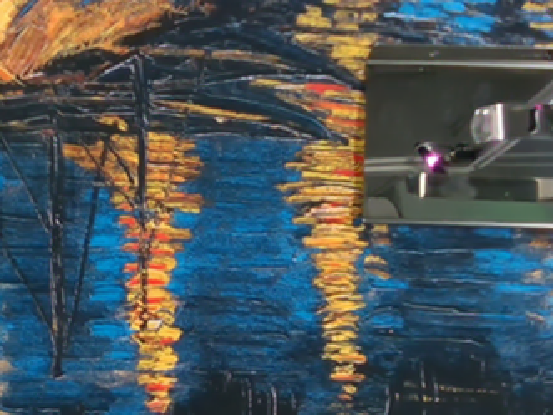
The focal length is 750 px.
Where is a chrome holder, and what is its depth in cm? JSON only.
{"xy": [528, 136], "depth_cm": 36.9}
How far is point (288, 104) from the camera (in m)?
0.445
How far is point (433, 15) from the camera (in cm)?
44.3
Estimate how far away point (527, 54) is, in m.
0.443
